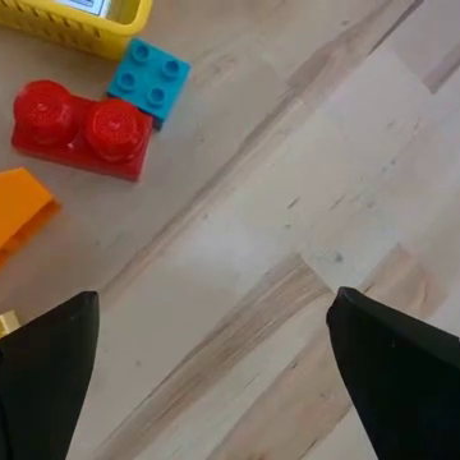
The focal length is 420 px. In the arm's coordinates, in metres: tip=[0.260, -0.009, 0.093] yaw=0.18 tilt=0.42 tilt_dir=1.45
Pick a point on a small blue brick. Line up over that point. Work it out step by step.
Small blue brick: at (151, 72)
Where the gripper would land: (169, 280)
Offset right in the picture ≈ -0.011 m
Offset up in the picture ≈ 0.103 m
Picture right, in the arm's axes = (cos(yaw), sin(yaw)) = (cos(0.18), sin(0.18)) = (0.984, 0.179)
Picture up, in the arm's axes = (-sin(yaw), cos(yaw)) = (-0.179, 0.984)
Move = offset right × picture right + offset up × picture up = -0.011 × (0.984, 0.179) + 0.103 × (-0.179, 0.984) = (-0.029, 0.099) m
Goal = tip + move = (0.260, -0.009) + (-0.029, 0.099) = (0.231, 0.090) m
Distance to move = √((-0.029)² + 0.099²) = 0.103 m
Lined up to begin with (within 0.02 m)? 0.103 ≥ 0.02, so no
